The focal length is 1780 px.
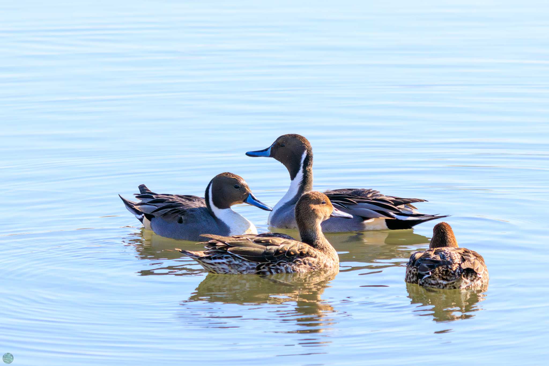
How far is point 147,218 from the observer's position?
2328 cm

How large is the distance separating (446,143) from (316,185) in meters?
3.45

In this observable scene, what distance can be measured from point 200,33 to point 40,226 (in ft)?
76.7

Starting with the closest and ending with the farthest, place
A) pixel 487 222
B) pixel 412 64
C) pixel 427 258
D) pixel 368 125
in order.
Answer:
pixel 427 258 → pixel 487 222 → pixel 368 125 → pixel 412 64

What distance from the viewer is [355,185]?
26672 mm

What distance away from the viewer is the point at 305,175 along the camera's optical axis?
81.4ft

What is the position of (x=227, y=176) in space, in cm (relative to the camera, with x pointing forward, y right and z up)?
(2286, -60, 8)

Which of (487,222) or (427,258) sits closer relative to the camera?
(427,258)

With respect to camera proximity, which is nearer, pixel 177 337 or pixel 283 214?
pixel 177 337

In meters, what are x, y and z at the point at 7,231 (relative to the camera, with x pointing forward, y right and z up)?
(22.08, -3.32, -0.61)

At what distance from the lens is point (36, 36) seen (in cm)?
4456

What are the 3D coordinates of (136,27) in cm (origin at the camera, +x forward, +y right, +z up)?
(4687, -365, 410)

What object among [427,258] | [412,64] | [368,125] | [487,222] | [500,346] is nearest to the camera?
[500,346]

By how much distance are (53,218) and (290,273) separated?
5.29 m

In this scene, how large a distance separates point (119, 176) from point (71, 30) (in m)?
19.4

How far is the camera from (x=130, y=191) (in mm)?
26125

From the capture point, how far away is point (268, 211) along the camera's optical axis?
25906 mm

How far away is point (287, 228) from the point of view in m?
24.0

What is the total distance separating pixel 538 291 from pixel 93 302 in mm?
4316

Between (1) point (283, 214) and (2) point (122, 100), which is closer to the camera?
(1) point (283, 214)

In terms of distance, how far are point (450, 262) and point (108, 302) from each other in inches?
131

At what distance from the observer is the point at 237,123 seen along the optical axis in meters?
31.8

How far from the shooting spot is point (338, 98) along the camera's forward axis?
35.0 m
